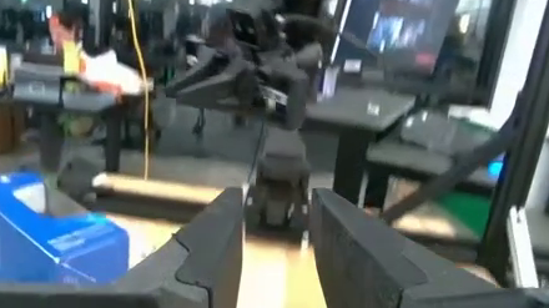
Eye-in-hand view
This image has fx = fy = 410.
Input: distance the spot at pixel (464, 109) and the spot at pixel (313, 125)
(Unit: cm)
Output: approximately 272.0 centimeters
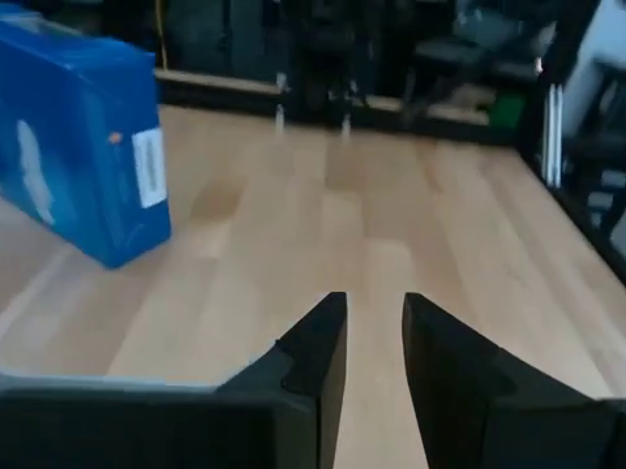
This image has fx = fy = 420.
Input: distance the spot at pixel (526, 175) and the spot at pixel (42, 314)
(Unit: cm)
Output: approximately 63.9 centimeters
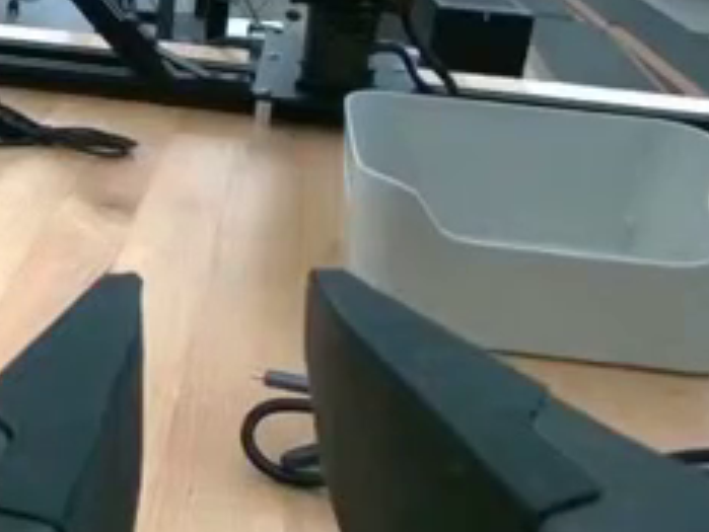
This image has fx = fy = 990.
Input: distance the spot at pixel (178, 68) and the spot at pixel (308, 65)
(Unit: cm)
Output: approximately 10.7 centimeters
